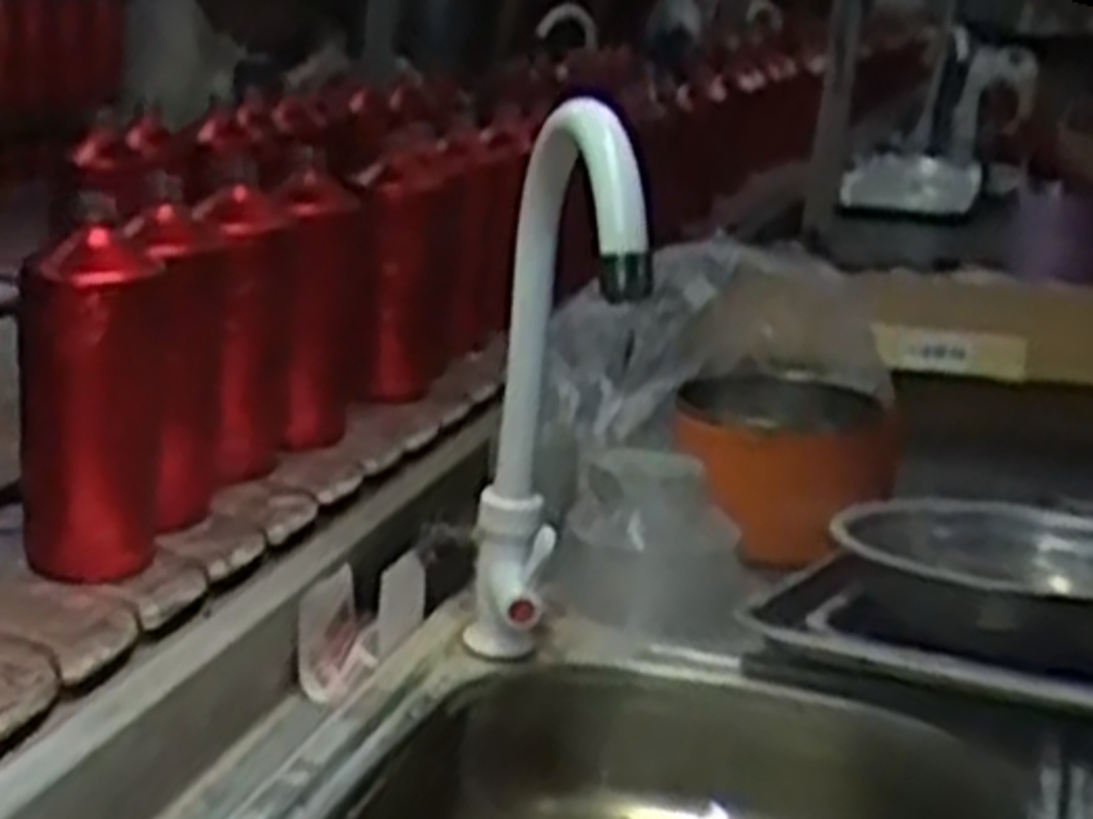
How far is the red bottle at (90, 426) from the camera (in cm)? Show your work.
Edges: (90, 224), (90, 583)
Real size ≈ 20.2 cm
Size in pixels = 583 - 224 = 359 px
Focal length ≈ 1640 px
Distance = focal length * real size / size in pixels = 1640 * 20.2 / 359 = 92.3 cm
